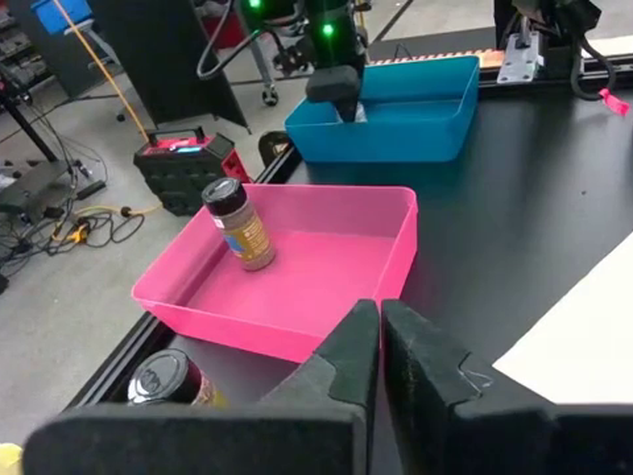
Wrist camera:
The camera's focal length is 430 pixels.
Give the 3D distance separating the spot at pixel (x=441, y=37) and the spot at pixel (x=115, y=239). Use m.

Estimated: 2.44m.

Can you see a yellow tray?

no

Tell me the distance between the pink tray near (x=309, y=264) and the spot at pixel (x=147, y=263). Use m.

About 1.81m.

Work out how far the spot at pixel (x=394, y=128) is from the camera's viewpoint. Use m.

Depth: 0.54m.

